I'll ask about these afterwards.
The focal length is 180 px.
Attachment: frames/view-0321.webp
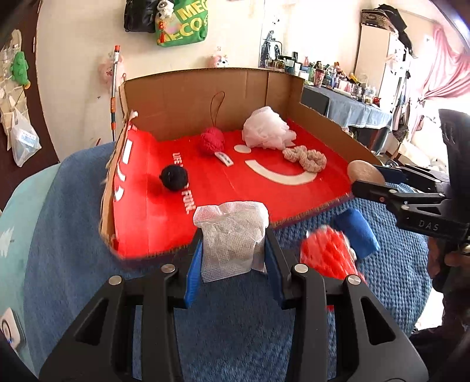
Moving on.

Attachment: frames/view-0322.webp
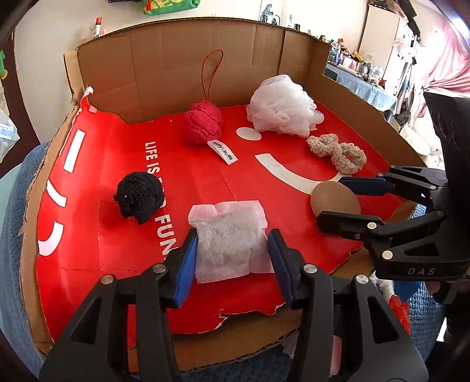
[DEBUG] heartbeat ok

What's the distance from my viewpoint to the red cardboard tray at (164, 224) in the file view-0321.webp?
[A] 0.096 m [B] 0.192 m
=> [B] 0.192 m
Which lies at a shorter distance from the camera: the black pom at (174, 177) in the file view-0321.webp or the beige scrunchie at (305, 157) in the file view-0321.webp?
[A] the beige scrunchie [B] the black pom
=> [B] the black pom
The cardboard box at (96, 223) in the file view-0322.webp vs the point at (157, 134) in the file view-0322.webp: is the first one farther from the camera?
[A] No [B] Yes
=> [A] No
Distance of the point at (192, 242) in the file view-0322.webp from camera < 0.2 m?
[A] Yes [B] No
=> [A] Yes
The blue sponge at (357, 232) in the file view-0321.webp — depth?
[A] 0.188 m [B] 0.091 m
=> [A] 0.188 m
